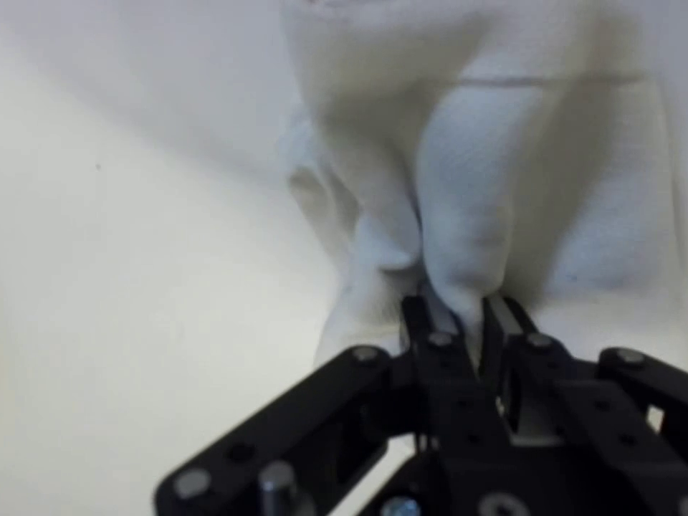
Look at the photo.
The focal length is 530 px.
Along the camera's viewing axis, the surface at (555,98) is 14.5 cm out.
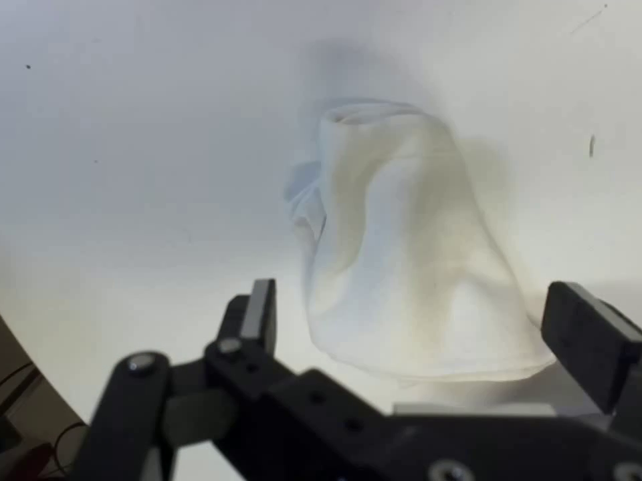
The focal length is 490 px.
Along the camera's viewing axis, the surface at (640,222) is 31.7 cm out.
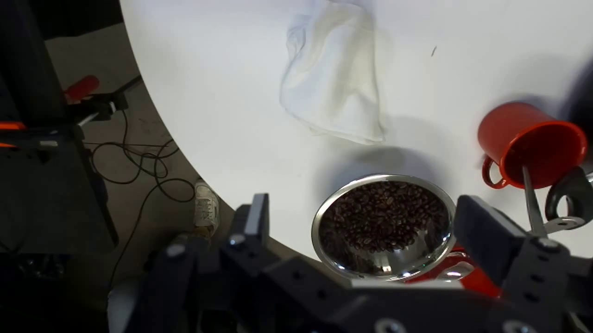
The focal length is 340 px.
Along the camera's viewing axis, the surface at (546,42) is 42.4 cm out.
